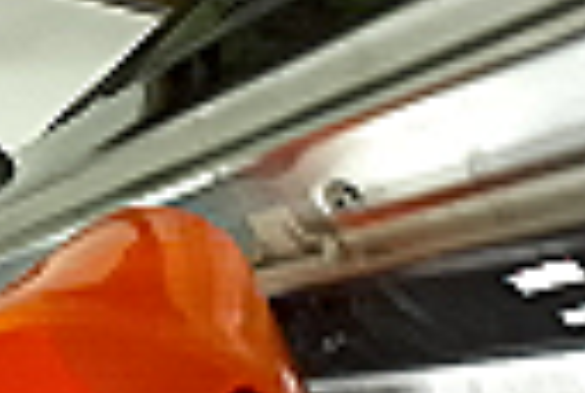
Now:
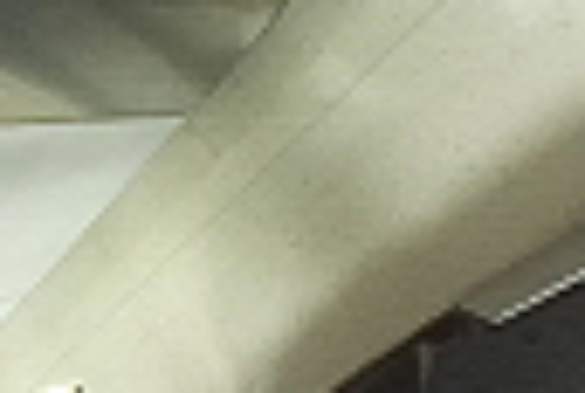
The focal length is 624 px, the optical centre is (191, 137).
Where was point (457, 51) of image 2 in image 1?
hidden
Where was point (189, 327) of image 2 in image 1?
hidden
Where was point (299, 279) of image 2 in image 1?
hidden
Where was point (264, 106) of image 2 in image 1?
hidden
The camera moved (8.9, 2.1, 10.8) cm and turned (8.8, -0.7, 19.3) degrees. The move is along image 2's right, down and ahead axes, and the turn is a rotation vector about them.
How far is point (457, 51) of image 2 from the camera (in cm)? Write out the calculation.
In image 1: hidden, so can't triangulate
Depth by eye ≈ 68.1 cm
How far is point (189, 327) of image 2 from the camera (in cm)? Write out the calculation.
In image 1: hidden, so can't triangulate
Depth by eye ≈ 95.1 cm
